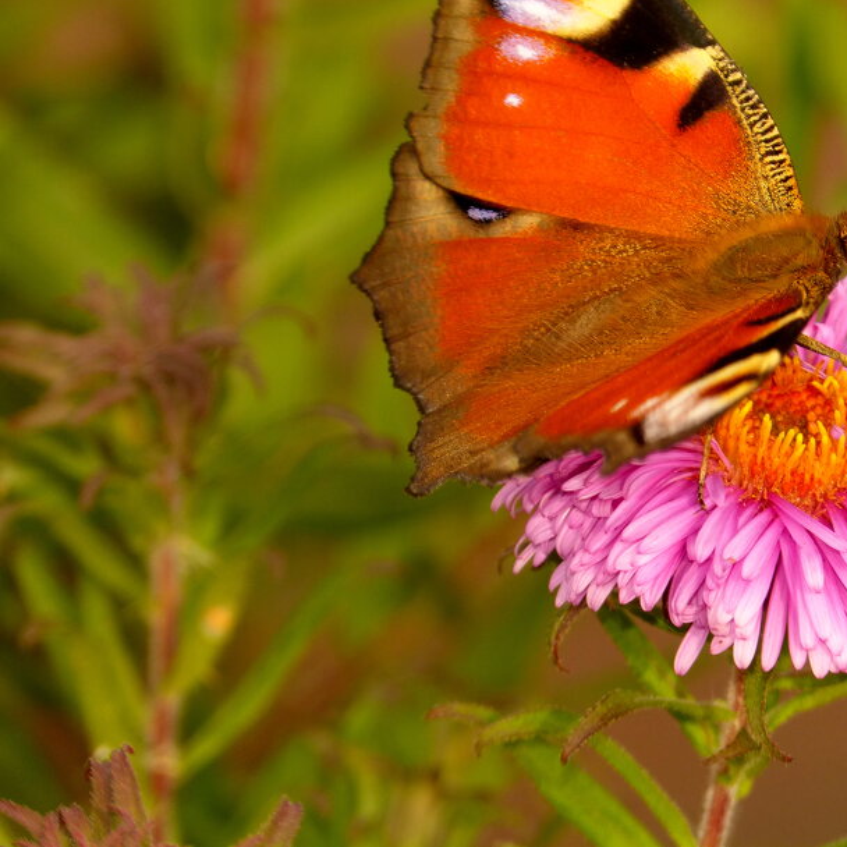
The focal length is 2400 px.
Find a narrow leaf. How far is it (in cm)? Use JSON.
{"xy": [262, 677], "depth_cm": 17.6}
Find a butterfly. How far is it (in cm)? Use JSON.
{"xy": [585, 202], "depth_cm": 17.8}
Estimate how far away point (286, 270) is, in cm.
22.0
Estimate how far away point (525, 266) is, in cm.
17.5
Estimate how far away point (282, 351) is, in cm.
21.8
